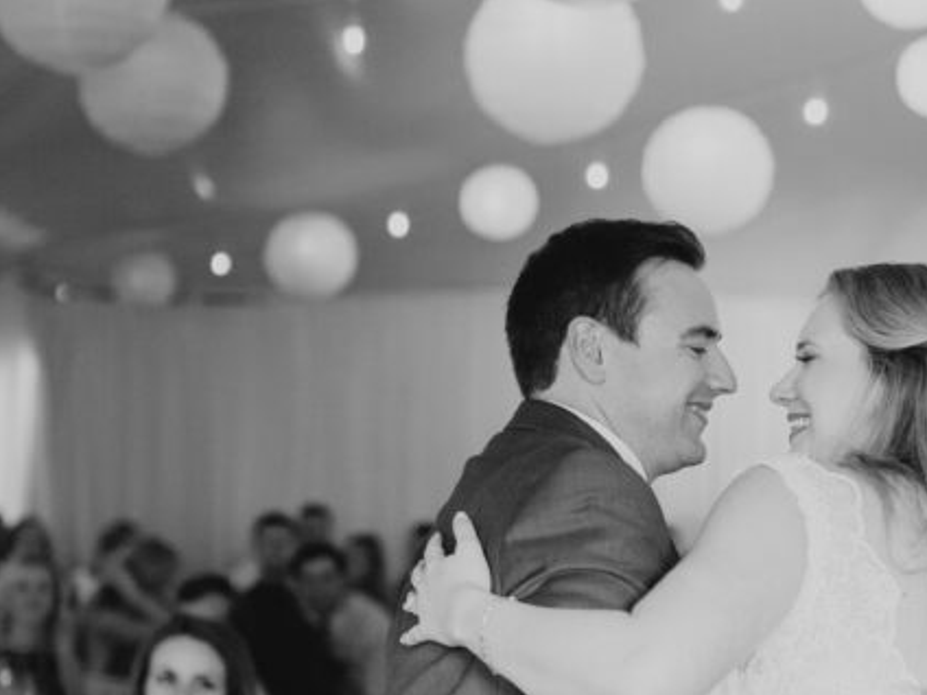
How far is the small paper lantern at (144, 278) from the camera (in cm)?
1090.6
